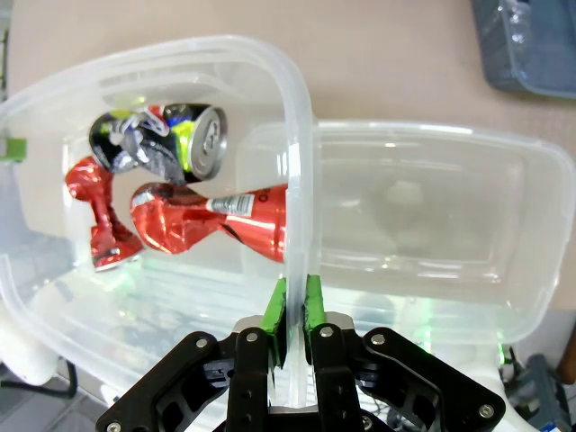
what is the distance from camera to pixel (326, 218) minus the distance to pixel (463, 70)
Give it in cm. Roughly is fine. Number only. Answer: 10
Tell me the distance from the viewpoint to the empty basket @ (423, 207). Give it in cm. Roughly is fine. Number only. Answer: 36
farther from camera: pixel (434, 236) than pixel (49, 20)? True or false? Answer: False
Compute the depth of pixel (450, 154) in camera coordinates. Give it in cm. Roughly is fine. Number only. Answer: 33
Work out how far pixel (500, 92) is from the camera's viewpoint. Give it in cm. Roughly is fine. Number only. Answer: 29
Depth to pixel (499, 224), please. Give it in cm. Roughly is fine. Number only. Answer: 34
